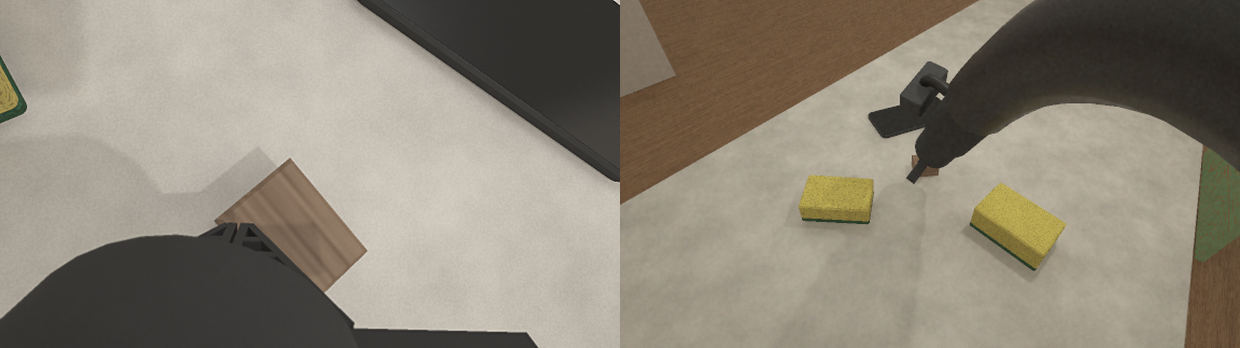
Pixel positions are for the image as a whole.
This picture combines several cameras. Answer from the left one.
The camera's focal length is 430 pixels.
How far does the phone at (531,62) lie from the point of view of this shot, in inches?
7.1 inches
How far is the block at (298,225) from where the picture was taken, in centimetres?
13.3 centimetres
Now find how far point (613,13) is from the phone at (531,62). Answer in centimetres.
5.3 centimetres
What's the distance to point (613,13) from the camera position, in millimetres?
195 millimetres
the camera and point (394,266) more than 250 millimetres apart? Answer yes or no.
no
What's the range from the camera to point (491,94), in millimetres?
182 millimetres
